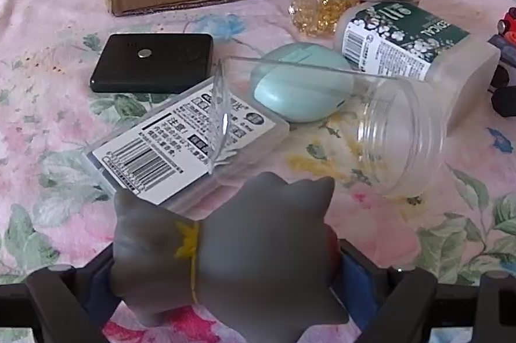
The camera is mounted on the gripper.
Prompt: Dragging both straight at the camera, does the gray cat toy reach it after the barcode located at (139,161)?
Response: no

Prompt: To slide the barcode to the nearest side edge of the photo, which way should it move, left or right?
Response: left

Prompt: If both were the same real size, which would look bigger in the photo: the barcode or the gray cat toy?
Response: the gray cat toy

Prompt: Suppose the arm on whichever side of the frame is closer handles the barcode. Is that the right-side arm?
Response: no

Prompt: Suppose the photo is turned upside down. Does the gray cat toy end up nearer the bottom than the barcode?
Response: no

